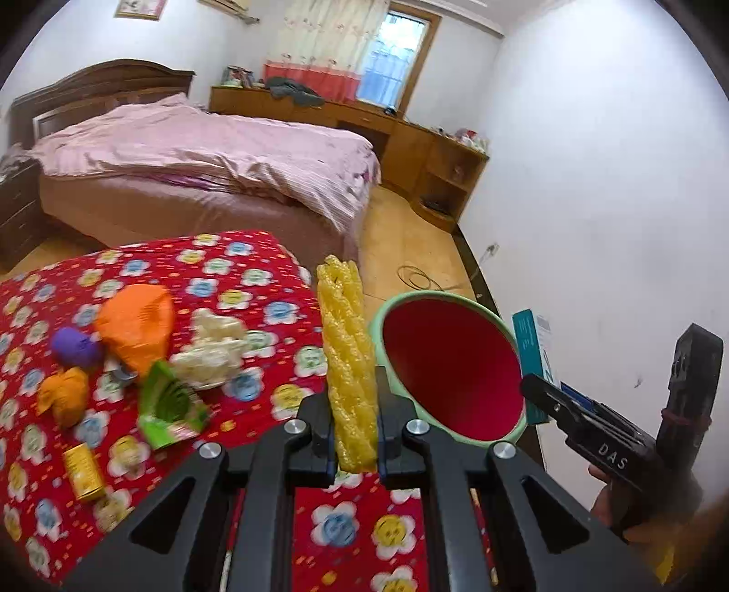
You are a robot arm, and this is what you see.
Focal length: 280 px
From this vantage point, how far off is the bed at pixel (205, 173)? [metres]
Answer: 0.754 m
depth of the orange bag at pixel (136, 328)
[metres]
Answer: 0.198 m
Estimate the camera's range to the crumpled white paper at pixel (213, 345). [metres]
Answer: 0.211 m
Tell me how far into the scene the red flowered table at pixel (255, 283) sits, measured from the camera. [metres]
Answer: 0.335 m
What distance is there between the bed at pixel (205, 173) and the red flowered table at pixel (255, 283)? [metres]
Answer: 0.693 m
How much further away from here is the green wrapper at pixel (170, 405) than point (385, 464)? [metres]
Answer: 0.109 m
